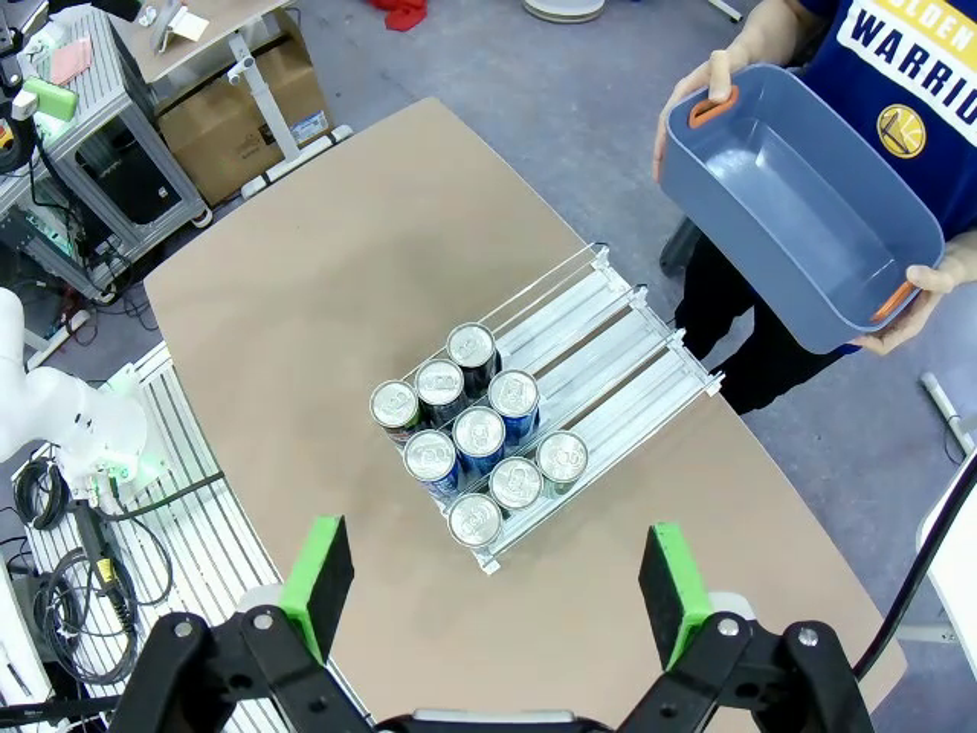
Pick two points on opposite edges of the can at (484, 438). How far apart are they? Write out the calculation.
Physical size ≈ 4.9 cm
Endpoints: (456, 448), (504, 432)
Size in pixels = √((504 − 456)² + (448 − 432)²) = 51 px
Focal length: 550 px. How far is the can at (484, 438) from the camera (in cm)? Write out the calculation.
Distance = focal length × physical size ÷ size in pixels = 550 × 4.9 ÷ 51 = 52.8 cm
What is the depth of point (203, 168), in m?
1.717
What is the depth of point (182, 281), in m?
0.778
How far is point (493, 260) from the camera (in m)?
0.757
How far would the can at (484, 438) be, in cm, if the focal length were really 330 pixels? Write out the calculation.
Distance = focal length × physical size ÷ size in pixels = 330 × 4.9 ÷ 51 = 31.7 cm
